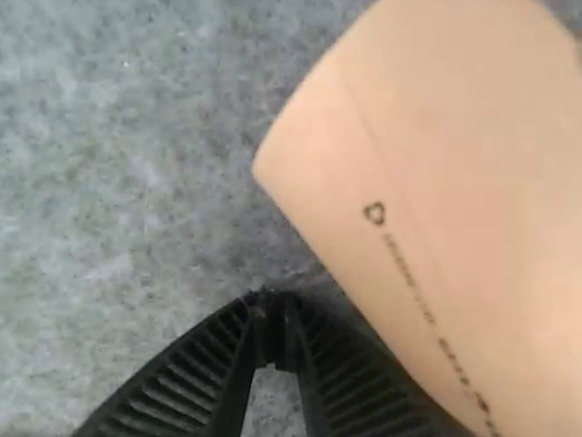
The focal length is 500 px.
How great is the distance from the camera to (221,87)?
0.403 ft

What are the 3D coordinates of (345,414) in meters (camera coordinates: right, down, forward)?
(0.010, 0.034, 0.087)

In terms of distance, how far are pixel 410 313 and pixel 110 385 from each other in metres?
0.080

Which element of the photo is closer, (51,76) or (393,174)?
(393,174)

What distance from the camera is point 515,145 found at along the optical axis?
2.91 inches

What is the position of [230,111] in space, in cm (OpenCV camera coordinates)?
(-1.5, -2.6, 12.3)

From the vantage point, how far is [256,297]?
12.1 cm

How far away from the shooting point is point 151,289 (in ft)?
0.412

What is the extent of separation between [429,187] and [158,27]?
80 millimetres

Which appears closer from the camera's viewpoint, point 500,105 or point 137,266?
point 500,105

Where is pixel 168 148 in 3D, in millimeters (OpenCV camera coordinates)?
(-30, -17, 124)

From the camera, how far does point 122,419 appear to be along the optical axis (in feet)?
0.284

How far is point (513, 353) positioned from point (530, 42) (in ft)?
0.155

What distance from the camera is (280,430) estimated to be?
125mm

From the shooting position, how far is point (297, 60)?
0.399ft

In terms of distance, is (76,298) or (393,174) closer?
(393,174)

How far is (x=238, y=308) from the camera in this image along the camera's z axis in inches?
4.60

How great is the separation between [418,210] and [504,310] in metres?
0.020

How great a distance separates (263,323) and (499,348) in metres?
0.052

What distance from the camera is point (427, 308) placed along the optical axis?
3.38 inches

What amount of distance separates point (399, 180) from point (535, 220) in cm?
2.1
